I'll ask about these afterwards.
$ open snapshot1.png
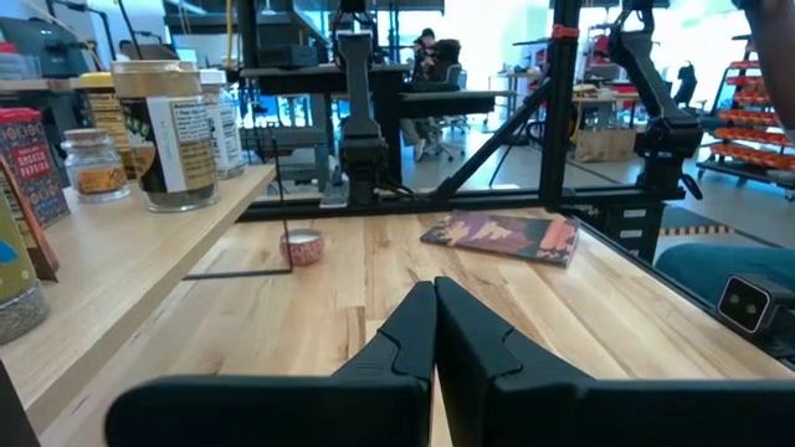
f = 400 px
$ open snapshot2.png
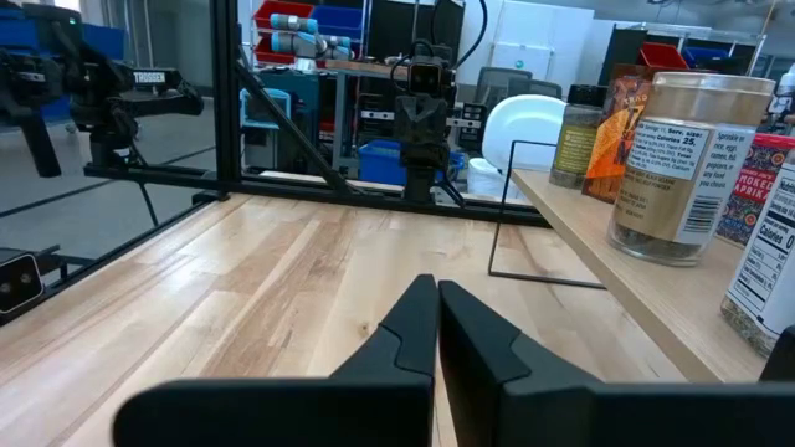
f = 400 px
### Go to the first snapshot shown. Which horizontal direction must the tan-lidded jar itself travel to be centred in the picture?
right

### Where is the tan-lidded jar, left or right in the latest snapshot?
right

